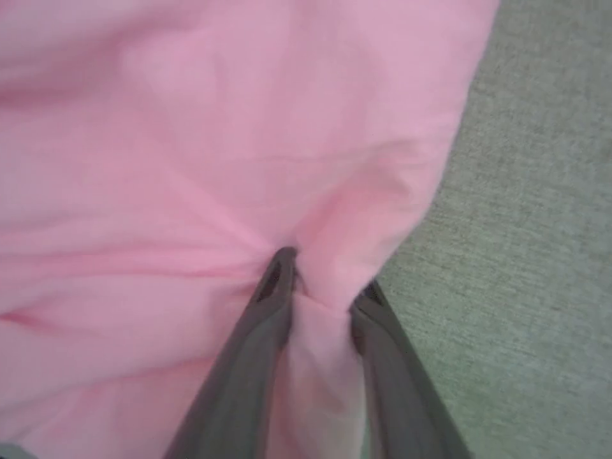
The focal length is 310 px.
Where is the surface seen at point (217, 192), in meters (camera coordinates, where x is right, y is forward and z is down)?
(-0.026, 0.094, -0.011)

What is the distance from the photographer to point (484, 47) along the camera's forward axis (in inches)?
3.68

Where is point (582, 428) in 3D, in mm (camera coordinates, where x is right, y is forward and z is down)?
(84, 91, 60)

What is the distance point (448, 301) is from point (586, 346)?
0.043 metres

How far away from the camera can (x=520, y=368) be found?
9.3 cm

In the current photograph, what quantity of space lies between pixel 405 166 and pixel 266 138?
0.040 meters

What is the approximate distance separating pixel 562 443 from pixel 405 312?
2.43 inches

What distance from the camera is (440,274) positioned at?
95mm

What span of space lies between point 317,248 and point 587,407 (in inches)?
3.71

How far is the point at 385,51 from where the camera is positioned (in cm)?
8.5

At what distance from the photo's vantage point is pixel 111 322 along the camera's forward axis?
0.093m

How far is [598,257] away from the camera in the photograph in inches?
3.55

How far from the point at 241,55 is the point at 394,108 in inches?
1.82

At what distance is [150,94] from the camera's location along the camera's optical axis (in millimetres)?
92

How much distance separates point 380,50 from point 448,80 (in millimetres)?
22

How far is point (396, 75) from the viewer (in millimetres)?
86

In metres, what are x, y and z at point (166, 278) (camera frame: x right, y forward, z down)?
(-0.042, 0.095, 0.015)

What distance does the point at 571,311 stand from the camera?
9.1cm
